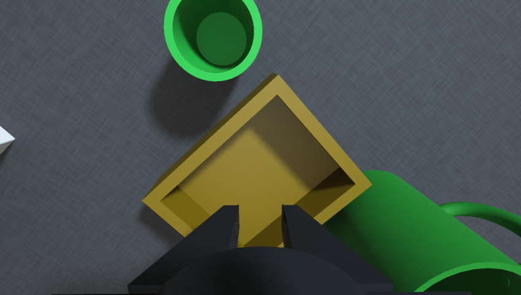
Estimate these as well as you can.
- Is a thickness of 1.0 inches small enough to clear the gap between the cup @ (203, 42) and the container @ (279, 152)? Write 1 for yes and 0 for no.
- 0
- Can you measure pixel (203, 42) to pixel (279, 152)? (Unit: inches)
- 3.4 inches.
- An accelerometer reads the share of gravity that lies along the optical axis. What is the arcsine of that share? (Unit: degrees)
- 73 deg.
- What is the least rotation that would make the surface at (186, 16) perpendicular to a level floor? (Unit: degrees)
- 3 deg.
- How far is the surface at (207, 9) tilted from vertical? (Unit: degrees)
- 8 deg.
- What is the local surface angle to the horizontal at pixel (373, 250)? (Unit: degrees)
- 90 deg.
